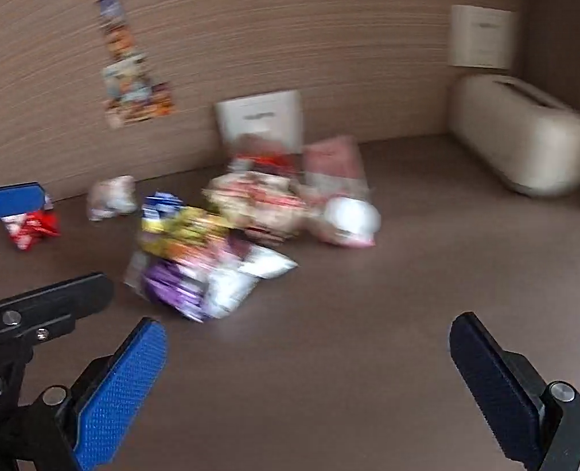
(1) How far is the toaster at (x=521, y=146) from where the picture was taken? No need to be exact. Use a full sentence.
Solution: The distance between the lens and the toaster at (x=521, y=146) is 302 mm.
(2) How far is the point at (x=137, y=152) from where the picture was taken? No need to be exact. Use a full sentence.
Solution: The distance between the lens and the point at (x=137, y=152) is 411 mm.
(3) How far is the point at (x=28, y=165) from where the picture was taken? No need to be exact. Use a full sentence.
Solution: The distance between the lens and the point at (x=28, y=165) is 389 mm.
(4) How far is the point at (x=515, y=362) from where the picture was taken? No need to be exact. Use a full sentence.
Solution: The distance between the lens and the point at (x=515, y=362) is 74 mm.
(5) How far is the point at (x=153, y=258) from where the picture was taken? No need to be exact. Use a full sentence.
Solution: The distance between the lens and the point at (x=153, y=258) is 247 mm.
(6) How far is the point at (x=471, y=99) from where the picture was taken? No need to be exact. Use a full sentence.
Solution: The distance between the lens and the point at (x=471, y=99) is 375 mm.
